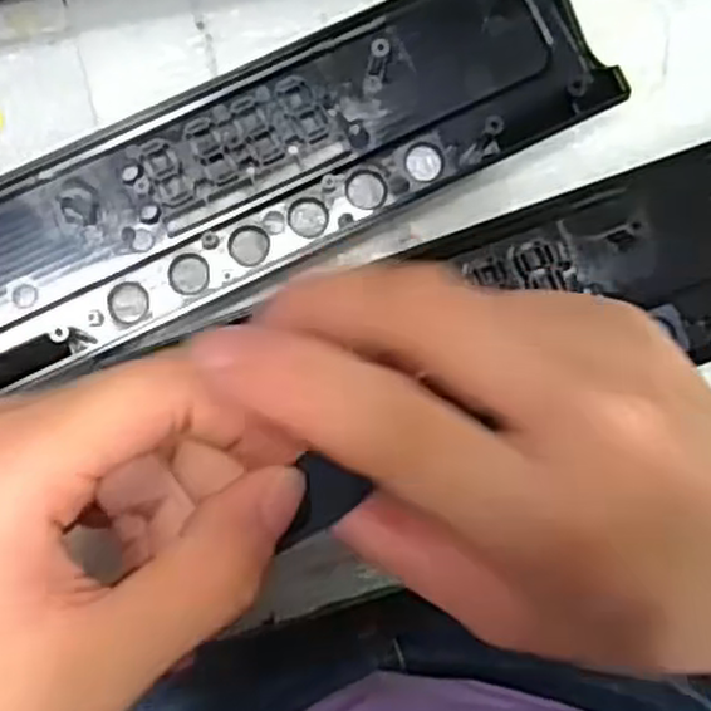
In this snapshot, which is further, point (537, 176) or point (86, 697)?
point (537, 176)

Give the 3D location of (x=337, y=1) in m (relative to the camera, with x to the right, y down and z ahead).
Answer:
(-0.006, -0.123, 0.324)

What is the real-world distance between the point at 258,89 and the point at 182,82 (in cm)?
2.7

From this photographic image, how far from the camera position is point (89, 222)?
31.1cm

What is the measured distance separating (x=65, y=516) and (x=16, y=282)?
0.146 metres

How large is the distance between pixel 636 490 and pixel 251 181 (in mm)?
177

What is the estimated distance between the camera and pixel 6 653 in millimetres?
178

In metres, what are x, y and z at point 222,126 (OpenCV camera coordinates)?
(-0.044, -0.076, 0.312)

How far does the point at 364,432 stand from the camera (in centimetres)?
17.4

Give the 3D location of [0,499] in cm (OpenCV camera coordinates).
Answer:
(-6.5, 2.6, 17.5)

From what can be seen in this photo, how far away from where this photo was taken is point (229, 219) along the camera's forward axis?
12.31 inches

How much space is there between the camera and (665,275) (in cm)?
32.8

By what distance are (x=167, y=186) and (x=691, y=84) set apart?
0.187 meters

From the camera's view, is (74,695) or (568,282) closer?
(74,695)

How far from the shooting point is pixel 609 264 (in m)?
0.327

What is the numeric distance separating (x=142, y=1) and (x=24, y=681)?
0.232 m

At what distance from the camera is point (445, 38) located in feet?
1.060

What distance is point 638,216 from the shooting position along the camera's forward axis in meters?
0.322

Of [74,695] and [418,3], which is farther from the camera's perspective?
[418,3]

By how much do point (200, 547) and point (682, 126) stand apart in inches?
9.20

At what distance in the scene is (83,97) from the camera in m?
0.317
